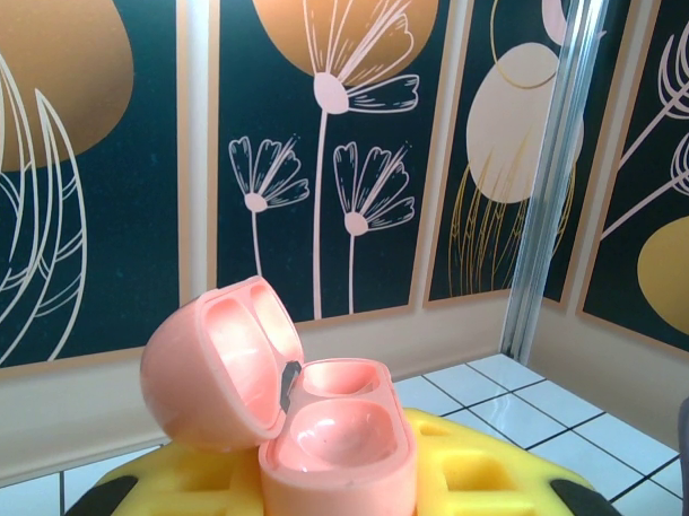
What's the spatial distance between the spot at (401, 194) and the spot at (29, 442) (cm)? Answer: That's roughly 53.8 centimeters.
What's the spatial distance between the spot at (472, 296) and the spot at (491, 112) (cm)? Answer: That's roughly 30.9 centimeters.
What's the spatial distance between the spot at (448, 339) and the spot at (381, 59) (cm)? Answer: That's roughly 47.3 centimeters.
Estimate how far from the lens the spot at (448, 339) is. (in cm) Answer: 78.9 centimeters or so.
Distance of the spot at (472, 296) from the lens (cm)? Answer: The spot at (472, 296) sits about 79.3 centimeters away.
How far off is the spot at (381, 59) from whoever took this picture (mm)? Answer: It's 565 millimeters away.
